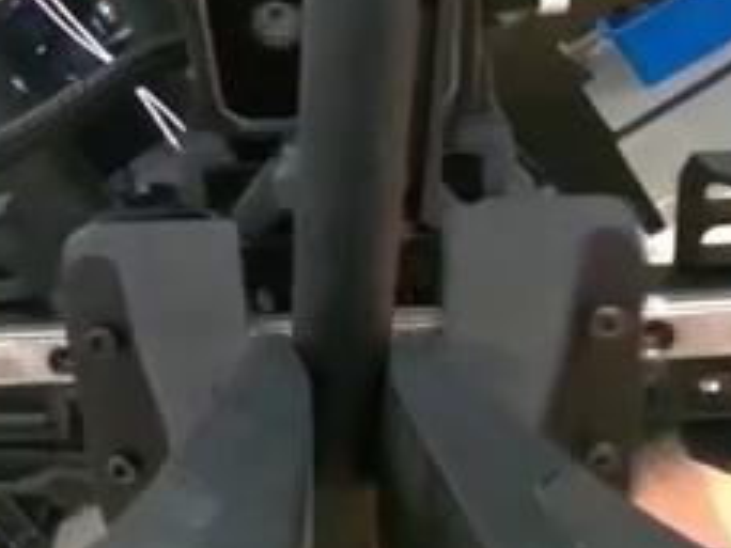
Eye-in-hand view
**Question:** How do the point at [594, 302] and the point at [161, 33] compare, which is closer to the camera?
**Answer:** Going with the point at [594, 302].

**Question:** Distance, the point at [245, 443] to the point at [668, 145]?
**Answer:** The distance is about 2722 mm.

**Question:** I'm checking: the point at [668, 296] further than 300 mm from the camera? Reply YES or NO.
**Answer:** NO

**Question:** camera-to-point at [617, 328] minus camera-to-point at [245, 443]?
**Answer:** About 87 mm.

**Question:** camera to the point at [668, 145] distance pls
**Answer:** Approximately 2673 mm.

